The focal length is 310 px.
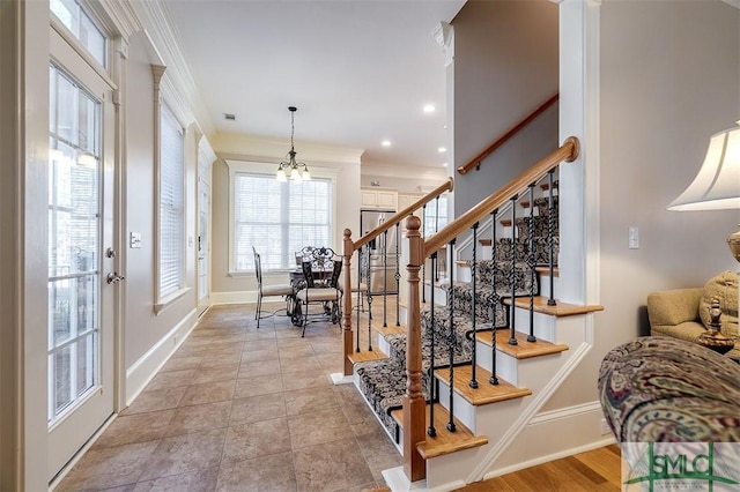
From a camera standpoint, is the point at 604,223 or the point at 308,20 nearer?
the point at 604,223

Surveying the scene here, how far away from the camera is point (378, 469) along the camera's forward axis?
1.48m

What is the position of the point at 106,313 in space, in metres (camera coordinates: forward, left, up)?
(1.82, 1.56, -0.40)

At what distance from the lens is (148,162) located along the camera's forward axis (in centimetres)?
247

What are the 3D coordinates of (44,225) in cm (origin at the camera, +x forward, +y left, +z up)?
(111, 119, 7)

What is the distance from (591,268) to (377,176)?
5777 mm

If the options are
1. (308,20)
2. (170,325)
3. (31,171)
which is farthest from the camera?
(170,325)

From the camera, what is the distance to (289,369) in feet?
8.80

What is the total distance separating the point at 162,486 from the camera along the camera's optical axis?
53.7 inches

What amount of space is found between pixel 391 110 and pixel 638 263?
3.46 m

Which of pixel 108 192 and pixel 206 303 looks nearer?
pixel 108 192

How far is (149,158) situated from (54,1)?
3.87 ft

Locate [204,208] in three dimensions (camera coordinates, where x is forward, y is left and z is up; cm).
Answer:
(491, 266, 60)

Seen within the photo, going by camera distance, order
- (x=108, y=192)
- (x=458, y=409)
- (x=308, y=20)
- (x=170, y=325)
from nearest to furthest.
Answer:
(x=458, y=409), (x=108, y=192), (x=308, y=20), (x=170, y=325)

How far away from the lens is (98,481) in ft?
4.58

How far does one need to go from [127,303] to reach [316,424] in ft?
4.92

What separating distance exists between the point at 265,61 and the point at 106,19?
60.5 inches

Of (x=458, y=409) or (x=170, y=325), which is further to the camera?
(x=170, y=325)

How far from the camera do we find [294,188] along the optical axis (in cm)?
582

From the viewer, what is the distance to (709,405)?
48 cm

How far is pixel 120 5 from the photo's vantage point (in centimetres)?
190

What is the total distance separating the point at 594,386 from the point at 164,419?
251 centimetres

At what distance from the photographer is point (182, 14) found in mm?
2521
